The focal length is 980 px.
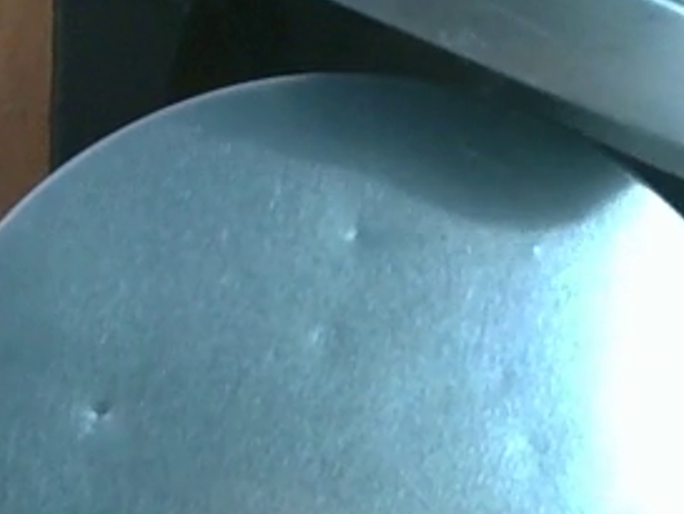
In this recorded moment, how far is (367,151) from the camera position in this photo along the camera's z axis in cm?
8.9

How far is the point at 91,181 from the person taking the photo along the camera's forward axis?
0.09m

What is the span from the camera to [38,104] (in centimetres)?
20.3

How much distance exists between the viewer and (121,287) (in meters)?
0.09

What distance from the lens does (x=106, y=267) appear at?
0.09 meters

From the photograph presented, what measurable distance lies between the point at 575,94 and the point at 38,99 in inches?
6.25

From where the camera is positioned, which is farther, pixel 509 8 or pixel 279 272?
pixel 279 272

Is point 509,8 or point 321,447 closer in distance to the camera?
point 509,8

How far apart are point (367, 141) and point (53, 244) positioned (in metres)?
0.03

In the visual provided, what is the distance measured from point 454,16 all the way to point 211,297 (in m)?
0.03

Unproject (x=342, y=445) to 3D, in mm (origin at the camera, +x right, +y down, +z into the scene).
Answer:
(0, 17, 88)

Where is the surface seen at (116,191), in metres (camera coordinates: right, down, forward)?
(-0.021, -0.006, 0.089)

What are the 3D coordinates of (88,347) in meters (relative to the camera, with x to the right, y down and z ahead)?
(-0.023, 0.008, 0.089)

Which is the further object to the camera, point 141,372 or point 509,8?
point 141,372

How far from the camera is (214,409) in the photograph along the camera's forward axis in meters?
0.09

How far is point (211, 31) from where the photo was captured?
0.12 metres

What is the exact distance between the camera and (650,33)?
65mm

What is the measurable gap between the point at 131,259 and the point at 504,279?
0.110 ft

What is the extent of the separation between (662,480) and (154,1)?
81 mm

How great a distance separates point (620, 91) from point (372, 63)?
0.05 metres

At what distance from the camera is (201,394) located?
0.289 ft
